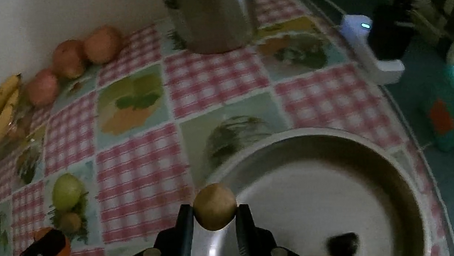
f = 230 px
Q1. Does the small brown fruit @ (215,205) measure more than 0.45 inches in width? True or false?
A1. true

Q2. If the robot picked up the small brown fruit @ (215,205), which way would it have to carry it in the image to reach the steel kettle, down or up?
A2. up

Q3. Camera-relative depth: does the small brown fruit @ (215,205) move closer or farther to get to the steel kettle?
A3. farther

